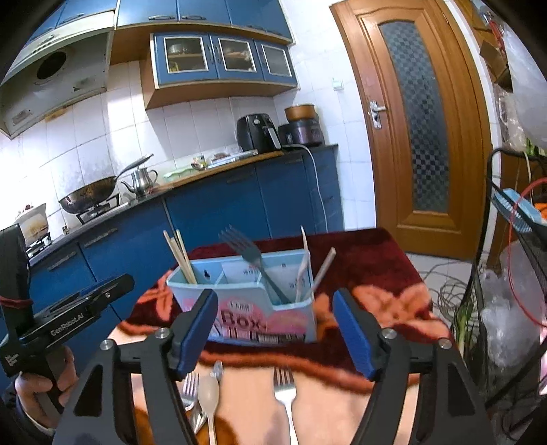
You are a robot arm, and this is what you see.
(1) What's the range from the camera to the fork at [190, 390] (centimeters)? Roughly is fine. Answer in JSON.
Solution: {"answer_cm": 20}
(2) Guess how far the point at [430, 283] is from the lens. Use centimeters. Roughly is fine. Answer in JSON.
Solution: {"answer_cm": 98}
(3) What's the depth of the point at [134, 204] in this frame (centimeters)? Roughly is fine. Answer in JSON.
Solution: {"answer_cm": 61}
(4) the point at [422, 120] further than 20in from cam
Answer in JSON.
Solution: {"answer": true}
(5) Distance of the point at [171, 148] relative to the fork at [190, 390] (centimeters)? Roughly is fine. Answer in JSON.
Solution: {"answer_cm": 130}
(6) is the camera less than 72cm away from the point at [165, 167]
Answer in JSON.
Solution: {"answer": false}
